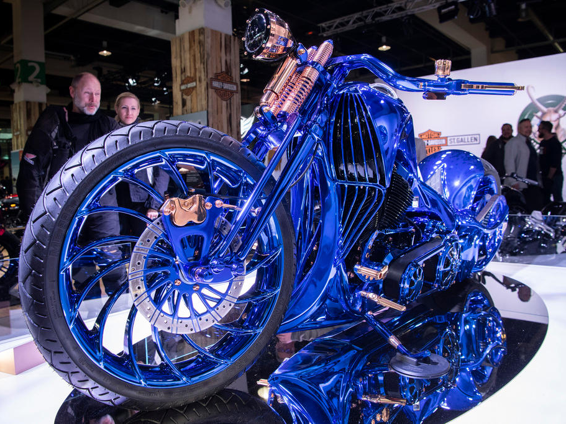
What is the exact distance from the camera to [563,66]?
7919mm

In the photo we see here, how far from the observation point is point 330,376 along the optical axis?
1.68 meters

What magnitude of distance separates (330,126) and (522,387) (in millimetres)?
1236

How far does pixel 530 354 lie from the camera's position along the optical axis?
196cm

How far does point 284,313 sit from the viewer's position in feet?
5.18

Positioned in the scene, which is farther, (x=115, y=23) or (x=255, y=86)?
(x=255, y=86)

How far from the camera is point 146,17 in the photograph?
9765 mm

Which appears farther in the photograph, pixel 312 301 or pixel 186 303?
pixel 312 301

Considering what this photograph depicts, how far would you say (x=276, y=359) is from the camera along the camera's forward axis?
1886 millimetres

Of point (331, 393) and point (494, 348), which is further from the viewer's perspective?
point (494, 348)

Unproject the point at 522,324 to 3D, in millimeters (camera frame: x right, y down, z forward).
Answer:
(1273, 597, 2345)

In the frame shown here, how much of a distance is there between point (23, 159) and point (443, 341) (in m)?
2.57

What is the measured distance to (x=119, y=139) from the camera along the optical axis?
1244 mm

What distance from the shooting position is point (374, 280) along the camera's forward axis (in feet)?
6.29

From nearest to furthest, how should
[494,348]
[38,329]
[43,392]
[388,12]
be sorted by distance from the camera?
[38,329], [43,392], [494,348], [388,12]

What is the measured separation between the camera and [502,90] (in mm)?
2210

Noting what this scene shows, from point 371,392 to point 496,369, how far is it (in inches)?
23.3

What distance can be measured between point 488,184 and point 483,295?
75cm

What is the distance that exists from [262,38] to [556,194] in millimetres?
7120

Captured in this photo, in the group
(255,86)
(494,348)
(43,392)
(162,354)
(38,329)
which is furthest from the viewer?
(255,86)

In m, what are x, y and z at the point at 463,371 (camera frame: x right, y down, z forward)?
(0.73, 0.65, 1.79)

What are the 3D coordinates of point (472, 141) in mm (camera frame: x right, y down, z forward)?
(3723, -1381, 8662)

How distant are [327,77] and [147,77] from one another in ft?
54.4
